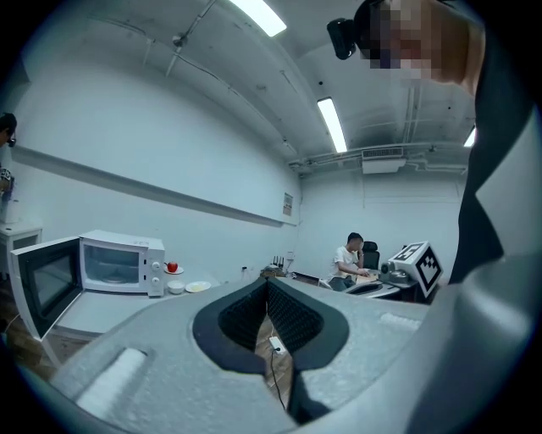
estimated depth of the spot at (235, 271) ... 7.4ft
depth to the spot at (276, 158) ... 9.8ft
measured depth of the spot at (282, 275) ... 9.4ft
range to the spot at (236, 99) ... 5.4ft
